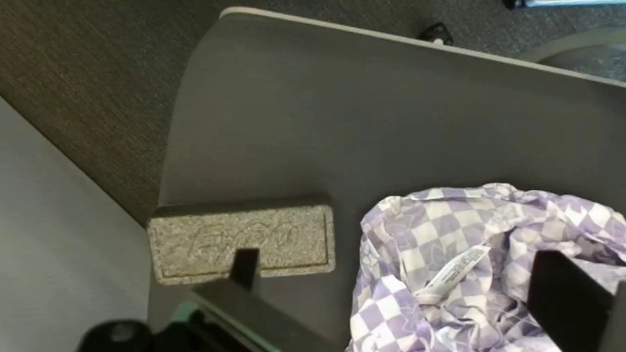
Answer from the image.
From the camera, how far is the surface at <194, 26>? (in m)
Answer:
1.114 meters
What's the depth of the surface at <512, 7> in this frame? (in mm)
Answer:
1151 millimeters
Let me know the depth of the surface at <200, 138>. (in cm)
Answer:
36.9 centimeters
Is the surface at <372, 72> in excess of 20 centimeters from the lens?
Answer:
yes
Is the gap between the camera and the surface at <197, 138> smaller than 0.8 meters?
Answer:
yes
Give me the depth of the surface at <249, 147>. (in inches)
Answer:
14.4 inches
